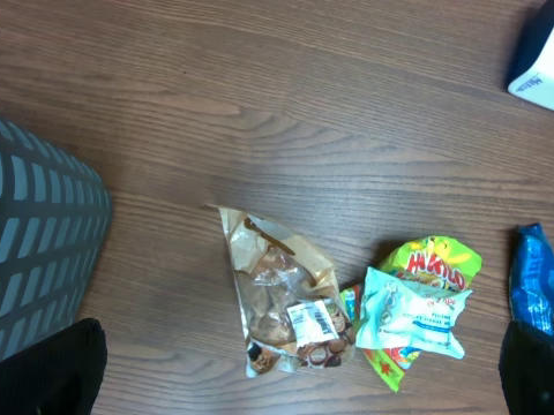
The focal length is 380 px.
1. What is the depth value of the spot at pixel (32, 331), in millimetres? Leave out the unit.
279
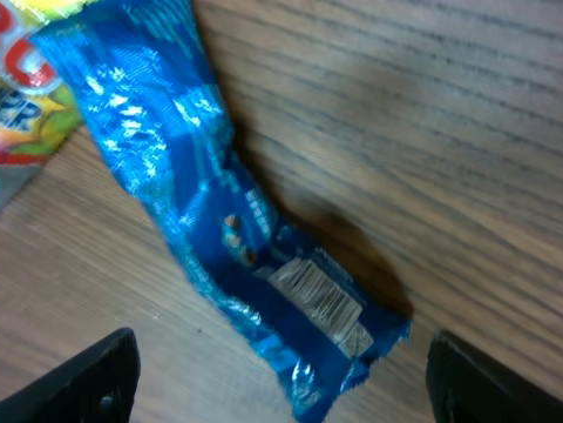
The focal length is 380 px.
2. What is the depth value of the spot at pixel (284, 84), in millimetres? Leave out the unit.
152
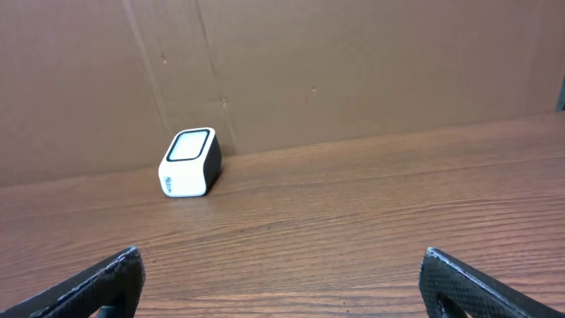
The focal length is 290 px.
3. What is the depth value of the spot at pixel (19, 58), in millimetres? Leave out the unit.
620
